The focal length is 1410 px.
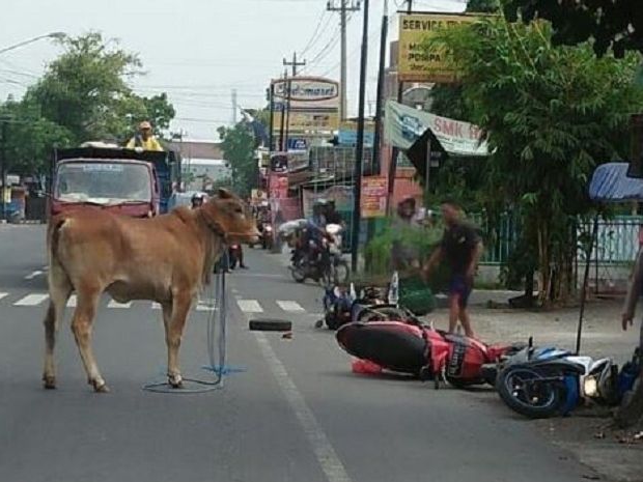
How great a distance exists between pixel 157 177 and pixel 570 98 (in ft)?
29.5

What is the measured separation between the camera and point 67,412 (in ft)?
37.7

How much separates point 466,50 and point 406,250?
3.58 metres

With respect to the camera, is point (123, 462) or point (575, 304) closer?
point (123, 462)

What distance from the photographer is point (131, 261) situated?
12.9 m

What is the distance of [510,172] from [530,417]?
485 inches

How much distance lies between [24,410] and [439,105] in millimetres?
23443

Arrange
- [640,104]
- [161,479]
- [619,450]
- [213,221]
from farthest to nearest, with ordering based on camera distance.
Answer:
[640,104] → [213,221] → [619,450] → [161,479]

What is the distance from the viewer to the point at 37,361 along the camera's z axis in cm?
1496

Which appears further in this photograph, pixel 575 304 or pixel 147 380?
pixel 575 304

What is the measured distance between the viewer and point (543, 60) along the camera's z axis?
23.5 metres

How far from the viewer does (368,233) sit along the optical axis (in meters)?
35.2

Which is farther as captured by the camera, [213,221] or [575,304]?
[575,304]

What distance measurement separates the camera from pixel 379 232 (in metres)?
30.6

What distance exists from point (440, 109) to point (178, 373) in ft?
70.5

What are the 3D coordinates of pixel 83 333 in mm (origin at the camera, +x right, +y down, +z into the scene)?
(-2131, 826, 12619)

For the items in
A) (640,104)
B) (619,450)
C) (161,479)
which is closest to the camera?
(161,479)

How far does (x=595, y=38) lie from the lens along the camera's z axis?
36.6 feet

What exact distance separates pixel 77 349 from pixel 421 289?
7.59 meters

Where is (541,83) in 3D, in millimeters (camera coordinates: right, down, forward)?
(3643, -2606, 23265)

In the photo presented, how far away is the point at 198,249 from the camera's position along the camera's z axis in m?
13.2

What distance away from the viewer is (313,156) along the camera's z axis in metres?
62.0

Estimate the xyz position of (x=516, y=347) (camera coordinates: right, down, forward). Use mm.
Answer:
(1916, 1047, 13796)
